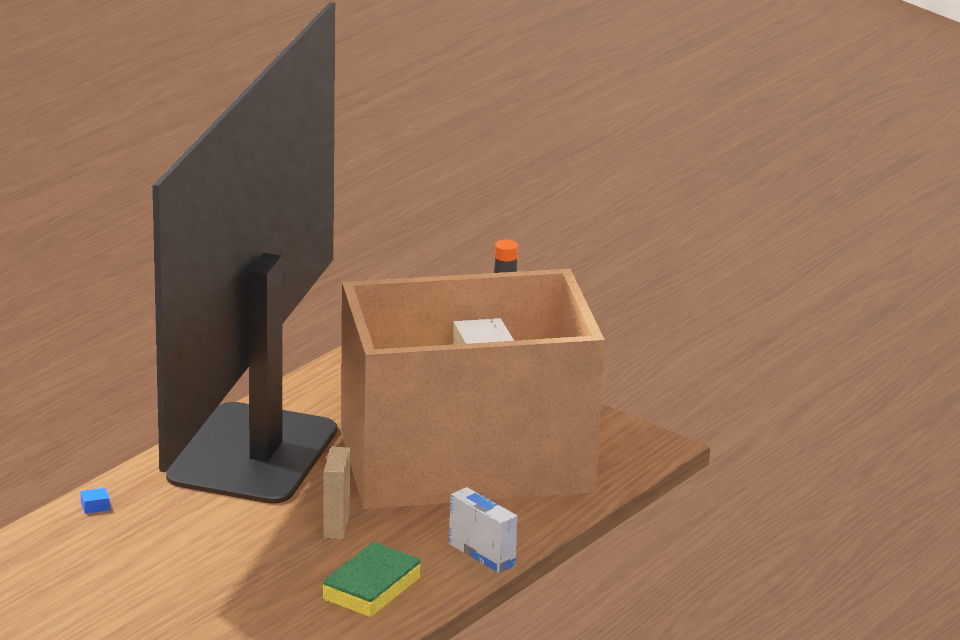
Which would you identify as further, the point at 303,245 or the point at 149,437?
the point at 149,437

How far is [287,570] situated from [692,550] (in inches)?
60.97

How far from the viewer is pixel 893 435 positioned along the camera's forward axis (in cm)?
537.9

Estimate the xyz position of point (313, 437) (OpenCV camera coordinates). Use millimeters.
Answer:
(-217, 153, 3848)

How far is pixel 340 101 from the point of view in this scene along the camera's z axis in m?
6.67

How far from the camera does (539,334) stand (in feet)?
12.66

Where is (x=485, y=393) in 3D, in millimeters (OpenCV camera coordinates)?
(7, 91, 3667)

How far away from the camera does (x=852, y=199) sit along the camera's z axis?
628.1cm

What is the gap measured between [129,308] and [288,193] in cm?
200.7

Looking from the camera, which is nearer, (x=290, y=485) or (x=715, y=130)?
(x=290, y=485)

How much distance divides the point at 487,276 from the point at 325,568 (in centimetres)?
46.7

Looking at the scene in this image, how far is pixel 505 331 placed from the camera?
3.77 meters

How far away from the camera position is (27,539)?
11.890ft

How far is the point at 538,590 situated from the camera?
16.014 feet

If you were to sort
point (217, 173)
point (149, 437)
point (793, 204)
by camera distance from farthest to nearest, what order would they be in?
point (793, 204)
point (149, 437)
point (217, 173)

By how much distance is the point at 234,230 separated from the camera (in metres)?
3.60

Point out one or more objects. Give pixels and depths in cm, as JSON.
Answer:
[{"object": "block", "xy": [95, 500], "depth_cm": 367.8}, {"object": "box", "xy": [483, 530], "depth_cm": 358.2}]

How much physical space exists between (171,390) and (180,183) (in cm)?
25.4
